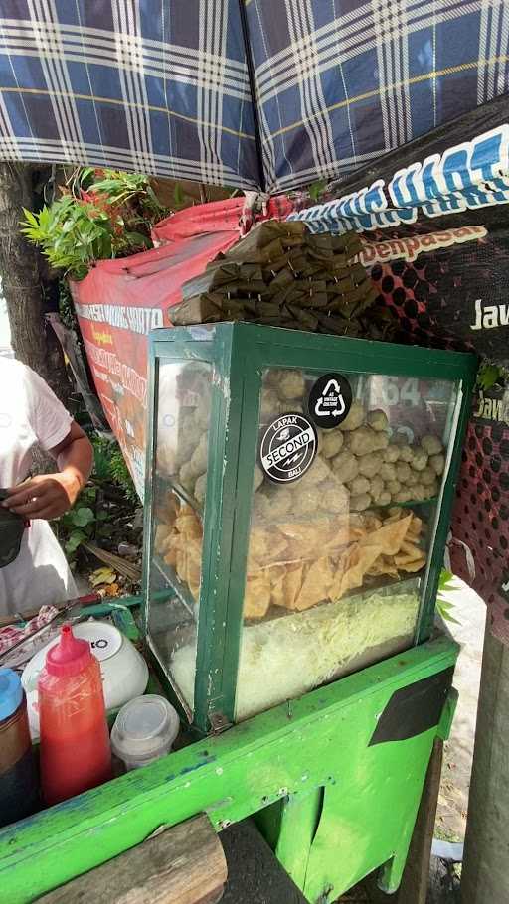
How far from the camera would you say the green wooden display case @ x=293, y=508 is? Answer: Looks like 67.7 cm.
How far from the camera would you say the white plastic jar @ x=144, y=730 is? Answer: Looks like 69.0 cm.
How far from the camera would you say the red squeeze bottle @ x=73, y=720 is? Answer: Looks like 59.8 cm.
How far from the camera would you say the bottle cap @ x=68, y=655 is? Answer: Looks like 58.9 cm.
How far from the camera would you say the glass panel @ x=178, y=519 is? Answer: Looks like 77.6 cm.
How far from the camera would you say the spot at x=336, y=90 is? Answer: Looks like 64.5 cm.
